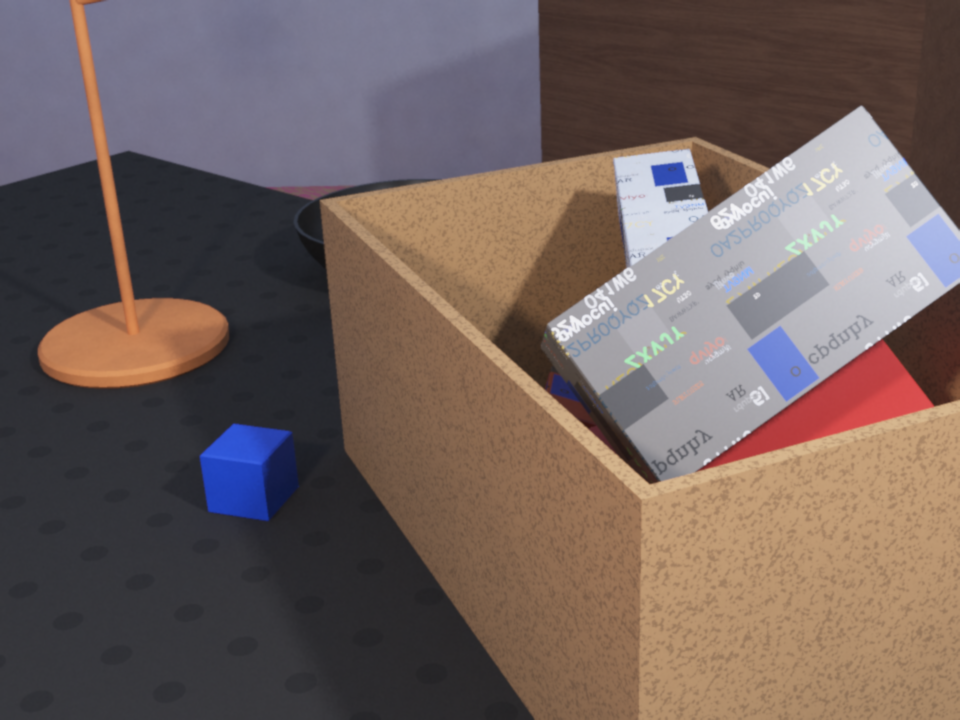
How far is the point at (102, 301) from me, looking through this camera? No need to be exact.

about 108 cm

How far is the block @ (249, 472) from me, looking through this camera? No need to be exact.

about 74 cm

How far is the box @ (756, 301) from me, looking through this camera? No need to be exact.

about 55 cm

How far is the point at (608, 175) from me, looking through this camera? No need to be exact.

about 82 cm

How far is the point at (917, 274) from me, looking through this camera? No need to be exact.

about 55 cm

